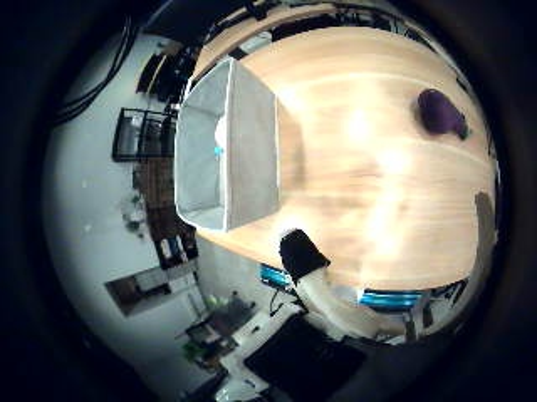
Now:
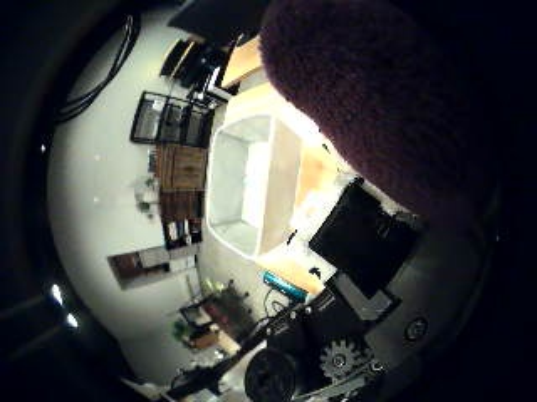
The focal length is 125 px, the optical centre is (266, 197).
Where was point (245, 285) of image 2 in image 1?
[250, 294]
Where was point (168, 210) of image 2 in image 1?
[157, 226]
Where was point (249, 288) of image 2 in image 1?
[254, 297]
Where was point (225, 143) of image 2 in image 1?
[191, 116]
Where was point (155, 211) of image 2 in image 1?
[144, 230]
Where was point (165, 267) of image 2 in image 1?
[164, 288]
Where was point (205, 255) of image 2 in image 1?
[204, 270]
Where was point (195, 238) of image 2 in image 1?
[190, 254]
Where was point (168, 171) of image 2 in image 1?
[153, 186]
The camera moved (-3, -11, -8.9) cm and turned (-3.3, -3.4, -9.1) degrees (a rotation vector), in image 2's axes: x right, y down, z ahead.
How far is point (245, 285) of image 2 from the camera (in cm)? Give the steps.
Match in image 1: (250, 294)
Lens distortion: too large to triangulate
Estimated depth: about 171.9 cm
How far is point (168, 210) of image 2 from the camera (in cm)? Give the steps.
Match in image 1: (157, 226)
Lens distortion: too large to triangulate
Estimated depth: about 184.9 cm
